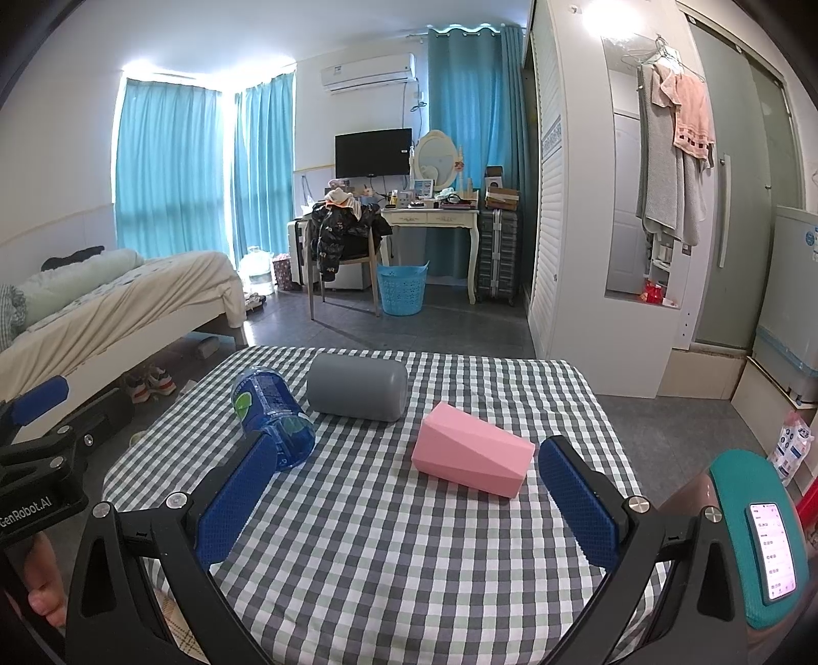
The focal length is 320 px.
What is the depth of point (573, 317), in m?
1.106
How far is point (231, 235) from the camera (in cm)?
322.6
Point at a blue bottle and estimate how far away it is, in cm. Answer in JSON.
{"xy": [265, 407], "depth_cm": 26.4}
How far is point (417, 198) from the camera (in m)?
2.386
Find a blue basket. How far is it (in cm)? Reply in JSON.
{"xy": [402, 285], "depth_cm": 204.4}
